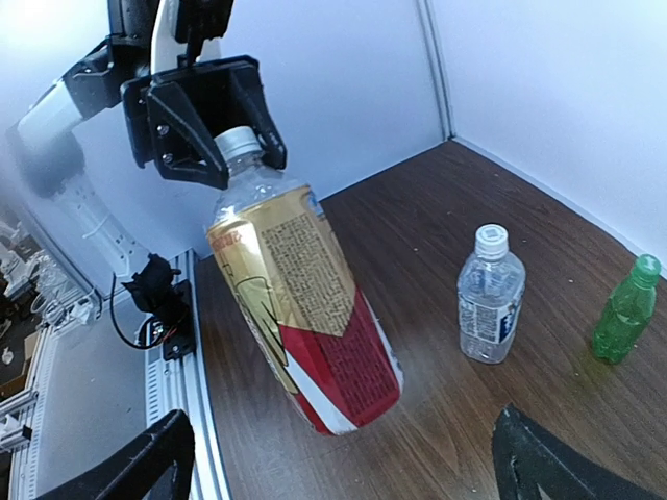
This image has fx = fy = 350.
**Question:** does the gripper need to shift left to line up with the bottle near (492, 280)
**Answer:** Nope.

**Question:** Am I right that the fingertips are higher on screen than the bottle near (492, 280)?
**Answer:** Nope.

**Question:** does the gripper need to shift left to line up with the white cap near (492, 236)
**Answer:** Nope.

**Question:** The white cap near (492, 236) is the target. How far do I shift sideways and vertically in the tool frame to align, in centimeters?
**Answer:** Right 13.8 cm / down 2.5 cm.

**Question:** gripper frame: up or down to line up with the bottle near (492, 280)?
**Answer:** Down.

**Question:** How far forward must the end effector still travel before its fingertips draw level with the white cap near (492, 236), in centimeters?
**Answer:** Around 21.9 cm.

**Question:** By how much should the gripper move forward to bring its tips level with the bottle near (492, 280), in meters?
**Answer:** Around 0.216 m.

